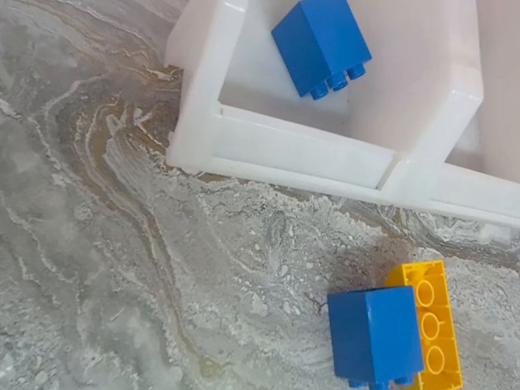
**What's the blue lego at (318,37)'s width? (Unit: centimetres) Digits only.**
4

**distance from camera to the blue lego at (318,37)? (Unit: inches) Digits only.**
9

